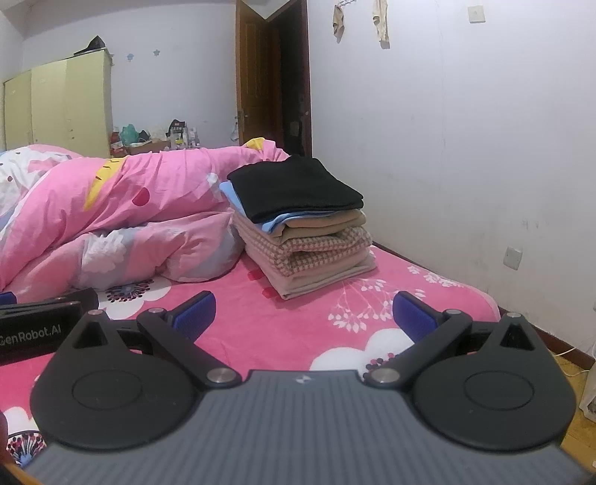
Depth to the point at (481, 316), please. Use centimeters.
45.8 cm.
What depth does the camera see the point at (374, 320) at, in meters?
0.475 m.
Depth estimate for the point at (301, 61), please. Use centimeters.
213.4 cm.
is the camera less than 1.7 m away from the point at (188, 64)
Nope.
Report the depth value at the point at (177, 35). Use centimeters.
205.6 cm.
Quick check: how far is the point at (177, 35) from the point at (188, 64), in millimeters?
364 mm.
